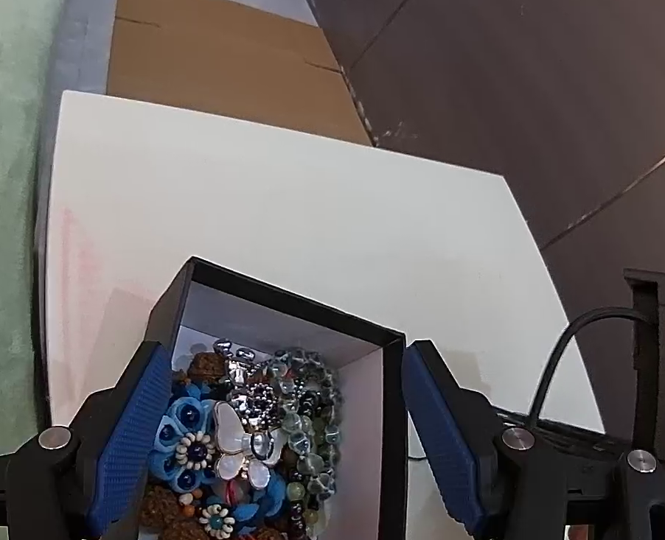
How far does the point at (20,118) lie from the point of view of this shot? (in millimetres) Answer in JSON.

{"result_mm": 203}

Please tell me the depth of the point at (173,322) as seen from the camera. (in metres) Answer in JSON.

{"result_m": 0.146}

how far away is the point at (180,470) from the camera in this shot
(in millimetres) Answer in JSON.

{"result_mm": 149}

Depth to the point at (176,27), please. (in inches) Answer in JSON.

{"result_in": 38.7}

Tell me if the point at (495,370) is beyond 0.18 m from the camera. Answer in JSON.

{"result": true}

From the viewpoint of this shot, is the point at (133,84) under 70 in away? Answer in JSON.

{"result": true}

